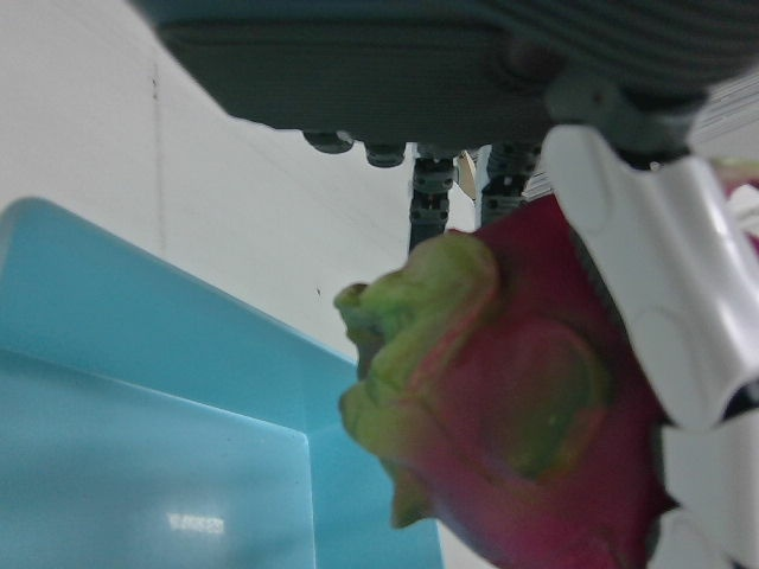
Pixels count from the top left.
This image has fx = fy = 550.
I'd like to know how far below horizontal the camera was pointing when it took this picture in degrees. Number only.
22
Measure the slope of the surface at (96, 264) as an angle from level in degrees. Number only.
87
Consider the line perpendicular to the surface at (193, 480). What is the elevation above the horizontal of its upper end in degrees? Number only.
89
